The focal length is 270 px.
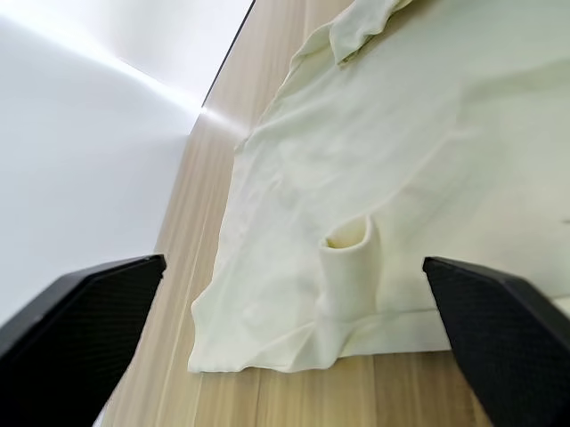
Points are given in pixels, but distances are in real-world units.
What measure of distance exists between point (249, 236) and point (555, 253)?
0.224 meters

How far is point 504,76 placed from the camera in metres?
0.118

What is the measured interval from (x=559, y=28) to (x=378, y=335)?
15.2cm

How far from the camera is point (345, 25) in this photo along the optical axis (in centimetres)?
21.6

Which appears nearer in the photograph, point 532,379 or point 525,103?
point 532,379

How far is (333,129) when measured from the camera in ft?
0.695

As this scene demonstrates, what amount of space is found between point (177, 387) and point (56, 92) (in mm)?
808

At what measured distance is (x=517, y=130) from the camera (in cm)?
11.1

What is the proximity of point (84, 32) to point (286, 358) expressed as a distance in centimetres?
99.9

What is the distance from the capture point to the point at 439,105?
0.465ft

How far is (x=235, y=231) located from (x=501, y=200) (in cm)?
24.8

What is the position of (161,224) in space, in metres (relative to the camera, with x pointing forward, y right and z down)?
(0.753, -0.356, -0.018)

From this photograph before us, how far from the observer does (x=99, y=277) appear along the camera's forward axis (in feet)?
0.209

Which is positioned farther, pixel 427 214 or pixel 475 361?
pixel 427 214

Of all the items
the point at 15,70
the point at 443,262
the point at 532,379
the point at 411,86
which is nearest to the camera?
the point at 532,379

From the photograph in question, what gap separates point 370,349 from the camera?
128mm

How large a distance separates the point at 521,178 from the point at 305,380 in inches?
5.74

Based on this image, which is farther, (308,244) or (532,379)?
(308,244)

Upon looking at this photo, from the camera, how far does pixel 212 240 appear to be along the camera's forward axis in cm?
38.0

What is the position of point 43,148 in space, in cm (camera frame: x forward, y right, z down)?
(64.1, -58.8, -19.9)

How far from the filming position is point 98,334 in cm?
6.3

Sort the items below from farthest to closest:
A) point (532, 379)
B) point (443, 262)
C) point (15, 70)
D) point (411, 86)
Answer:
point (15, 70) > point (411, 86) > point (443, 262) > point (532, 379)

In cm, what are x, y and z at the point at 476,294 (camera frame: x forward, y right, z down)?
(6.7, 4.7, 1.6)
